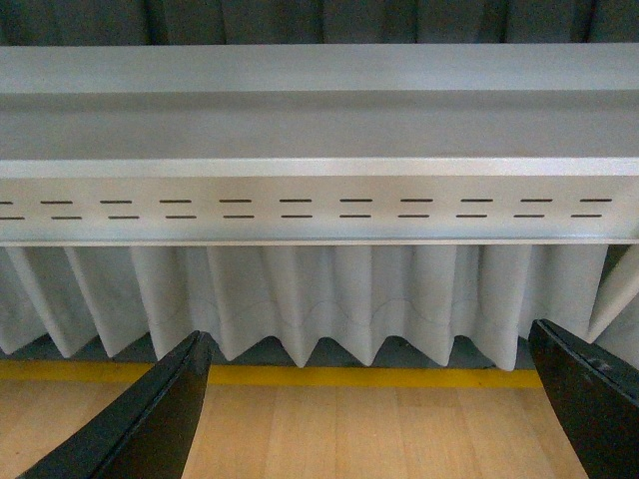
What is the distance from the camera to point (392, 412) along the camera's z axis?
2.382ft

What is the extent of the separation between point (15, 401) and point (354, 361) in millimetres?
640

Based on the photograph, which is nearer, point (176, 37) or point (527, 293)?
point (176, 37)

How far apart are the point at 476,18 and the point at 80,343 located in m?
0.894

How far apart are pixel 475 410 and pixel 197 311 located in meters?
0.560

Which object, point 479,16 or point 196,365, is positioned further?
point 479,16

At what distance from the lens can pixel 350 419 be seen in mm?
720

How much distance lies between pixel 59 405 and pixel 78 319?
0.168 meters

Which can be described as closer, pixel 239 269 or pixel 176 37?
pixel 176 37

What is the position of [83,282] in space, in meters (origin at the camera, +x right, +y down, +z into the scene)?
(-0.450, 0.074, 0.751)

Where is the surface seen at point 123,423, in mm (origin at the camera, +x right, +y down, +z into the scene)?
(-34, 31, 68)

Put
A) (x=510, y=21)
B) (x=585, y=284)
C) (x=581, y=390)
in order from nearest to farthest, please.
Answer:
(x=581, y=390) < (x=510, y=21) < (x=585, y=284)

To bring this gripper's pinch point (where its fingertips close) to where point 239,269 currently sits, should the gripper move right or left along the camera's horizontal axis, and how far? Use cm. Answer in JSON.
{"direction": "left", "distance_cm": 15.9}

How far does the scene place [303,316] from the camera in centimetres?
76.6

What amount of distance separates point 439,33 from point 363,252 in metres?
0.360

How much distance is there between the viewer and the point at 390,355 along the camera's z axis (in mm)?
805

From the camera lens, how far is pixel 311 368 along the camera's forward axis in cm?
79.0

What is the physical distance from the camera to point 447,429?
0.700 meters

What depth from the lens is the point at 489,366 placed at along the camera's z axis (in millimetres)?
780

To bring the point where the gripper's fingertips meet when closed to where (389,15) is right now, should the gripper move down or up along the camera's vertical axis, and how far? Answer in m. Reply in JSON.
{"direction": "up", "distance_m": 0.345}

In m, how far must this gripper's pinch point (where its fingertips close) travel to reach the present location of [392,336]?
0.753

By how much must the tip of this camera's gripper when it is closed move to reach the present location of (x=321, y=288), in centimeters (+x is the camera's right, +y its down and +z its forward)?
(-0.4, 6.4, 67.5)

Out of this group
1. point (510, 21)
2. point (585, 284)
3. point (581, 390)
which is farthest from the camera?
point (585, 284)

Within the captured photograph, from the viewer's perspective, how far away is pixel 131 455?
0.218ft

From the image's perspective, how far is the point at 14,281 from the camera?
80.8 centimetres

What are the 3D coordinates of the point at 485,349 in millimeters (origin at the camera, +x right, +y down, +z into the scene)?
(317, 202, 757)

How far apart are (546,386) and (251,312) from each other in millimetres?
747
